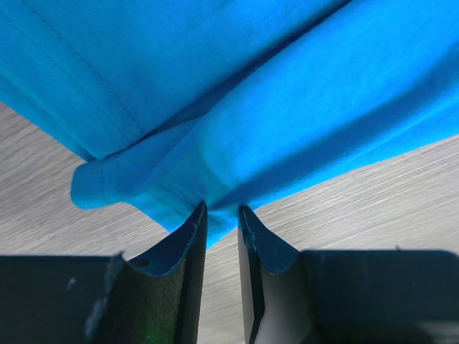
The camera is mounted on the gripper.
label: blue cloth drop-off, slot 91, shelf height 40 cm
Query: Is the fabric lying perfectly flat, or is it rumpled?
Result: The fabric is rumpled, with folds and creases in it.
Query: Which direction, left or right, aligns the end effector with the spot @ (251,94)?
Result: right
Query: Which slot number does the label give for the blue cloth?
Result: Slot 91
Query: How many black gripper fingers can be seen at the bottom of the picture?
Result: Two black gripper fingers can be seen.
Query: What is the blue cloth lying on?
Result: The blue cloth is lying on a greyish surface that looks like wood grain.
